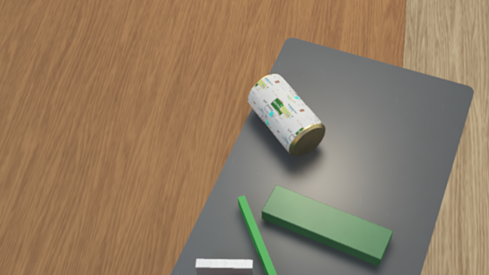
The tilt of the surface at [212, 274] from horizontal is 90°.
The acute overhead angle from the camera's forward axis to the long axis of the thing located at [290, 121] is 29°.
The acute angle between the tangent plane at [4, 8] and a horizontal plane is 0°.
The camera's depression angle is 55°.
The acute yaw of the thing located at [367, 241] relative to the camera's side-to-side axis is 26°.
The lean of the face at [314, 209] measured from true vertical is 90°.
